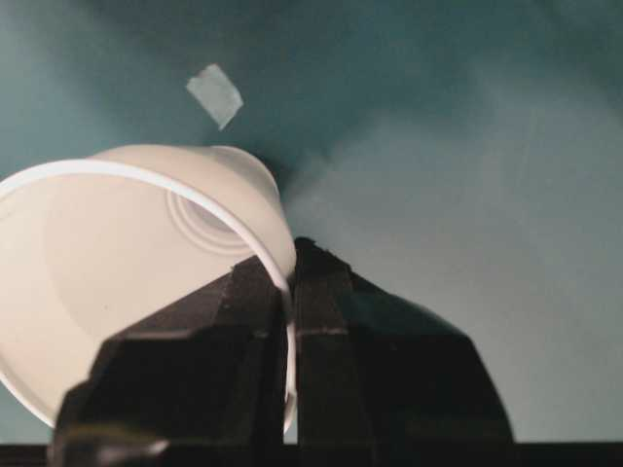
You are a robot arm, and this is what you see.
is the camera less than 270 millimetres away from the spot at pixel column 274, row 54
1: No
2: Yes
2: Yes

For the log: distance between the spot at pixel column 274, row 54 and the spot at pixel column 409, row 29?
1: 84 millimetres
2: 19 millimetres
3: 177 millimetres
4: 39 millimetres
4: 39 millimetres

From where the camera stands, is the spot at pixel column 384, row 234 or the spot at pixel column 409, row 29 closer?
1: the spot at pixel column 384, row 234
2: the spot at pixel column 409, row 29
2: the spot at pixel column 409, row 29

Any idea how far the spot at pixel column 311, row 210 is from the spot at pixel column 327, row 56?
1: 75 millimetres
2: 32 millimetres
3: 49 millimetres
3: 49 millimetres

